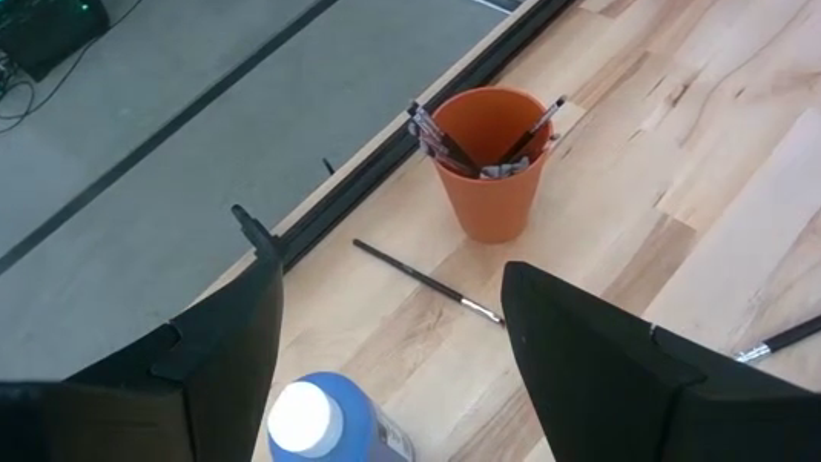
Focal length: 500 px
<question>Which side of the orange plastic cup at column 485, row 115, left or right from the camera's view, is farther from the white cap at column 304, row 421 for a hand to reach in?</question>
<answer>right</answer>
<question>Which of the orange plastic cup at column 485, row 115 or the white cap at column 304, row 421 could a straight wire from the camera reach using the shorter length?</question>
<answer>the white cap</answer>
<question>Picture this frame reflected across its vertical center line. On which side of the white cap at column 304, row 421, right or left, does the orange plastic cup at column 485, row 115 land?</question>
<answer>left</answer>
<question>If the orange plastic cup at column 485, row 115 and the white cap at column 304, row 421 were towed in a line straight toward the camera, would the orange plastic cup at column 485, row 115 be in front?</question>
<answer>no</answer>
